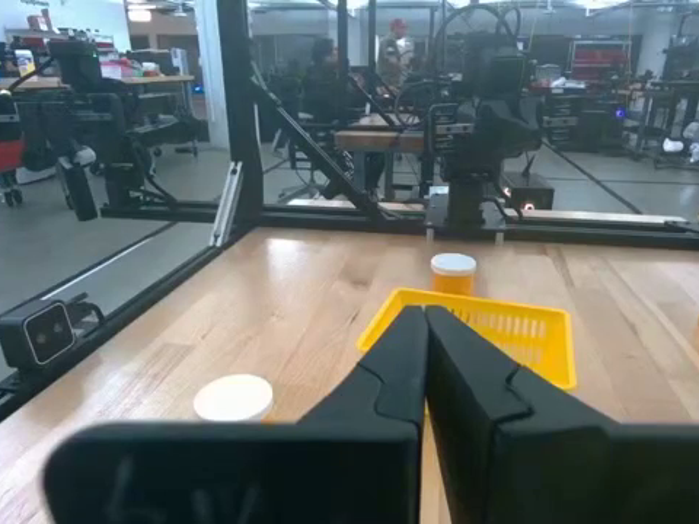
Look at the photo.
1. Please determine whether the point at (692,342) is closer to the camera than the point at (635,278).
Yes.
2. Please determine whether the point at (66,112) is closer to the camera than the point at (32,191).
Yes.
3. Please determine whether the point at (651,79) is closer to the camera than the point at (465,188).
No.
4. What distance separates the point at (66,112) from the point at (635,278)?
Approximately 90.0 cm.
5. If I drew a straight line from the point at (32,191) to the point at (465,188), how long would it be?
Approximately 362.6 cm.
